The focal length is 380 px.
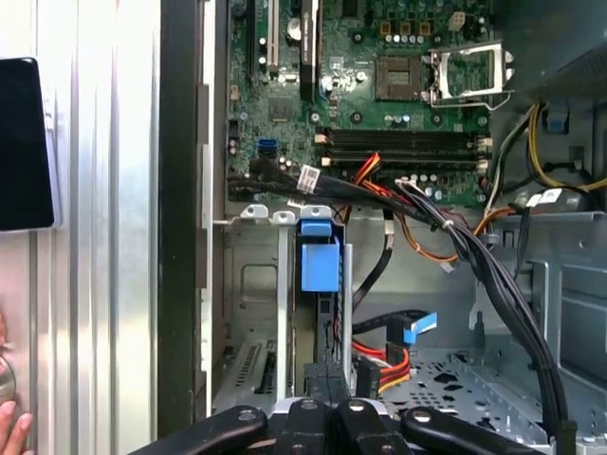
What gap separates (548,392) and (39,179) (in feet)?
1.467

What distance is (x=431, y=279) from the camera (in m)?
0.369

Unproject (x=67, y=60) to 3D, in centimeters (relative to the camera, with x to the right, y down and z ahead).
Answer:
(-22.6, -16.6, 36.0)

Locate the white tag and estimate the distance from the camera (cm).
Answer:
[308,179], 27.7 cm

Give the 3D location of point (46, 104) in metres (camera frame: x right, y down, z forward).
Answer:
(-0.246, -0.122, 0.359)

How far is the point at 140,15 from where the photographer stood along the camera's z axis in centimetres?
36.3

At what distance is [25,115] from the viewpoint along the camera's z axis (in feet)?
1.155

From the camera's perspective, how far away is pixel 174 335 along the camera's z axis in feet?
0.632

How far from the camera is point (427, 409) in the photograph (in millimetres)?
110

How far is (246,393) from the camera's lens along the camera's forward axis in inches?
9.59

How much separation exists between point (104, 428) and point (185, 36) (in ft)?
1.216

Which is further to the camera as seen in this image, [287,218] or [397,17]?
[397,17]

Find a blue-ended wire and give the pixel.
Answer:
(422,327)

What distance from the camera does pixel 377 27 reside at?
0.349m

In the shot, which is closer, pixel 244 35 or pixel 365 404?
pixel 365 404

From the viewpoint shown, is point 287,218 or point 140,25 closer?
point 287,218

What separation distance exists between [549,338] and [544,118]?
0.218 m

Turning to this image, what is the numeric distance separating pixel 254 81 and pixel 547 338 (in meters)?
0.317

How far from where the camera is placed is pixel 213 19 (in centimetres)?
19.9
